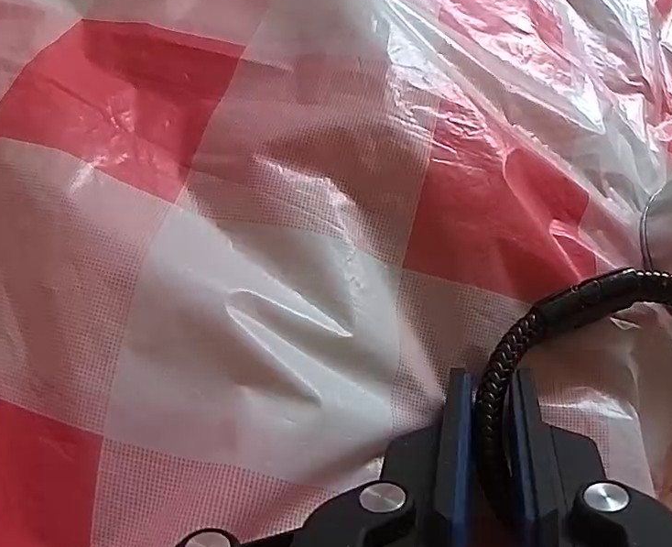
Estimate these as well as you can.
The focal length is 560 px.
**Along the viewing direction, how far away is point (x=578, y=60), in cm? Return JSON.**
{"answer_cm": 20.6}

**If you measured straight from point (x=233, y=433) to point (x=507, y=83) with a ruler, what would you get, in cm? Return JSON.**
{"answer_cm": 13.9}

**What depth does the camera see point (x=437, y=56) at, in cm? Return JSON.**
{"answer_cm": 15.8}

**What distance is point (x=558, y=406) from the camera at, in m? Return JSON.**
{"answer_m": 0.117}

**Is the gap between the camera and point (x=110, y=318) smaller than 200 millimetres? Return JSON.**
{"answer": true}

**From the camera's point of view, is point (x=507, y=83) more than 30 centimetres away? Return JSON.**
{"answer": false}

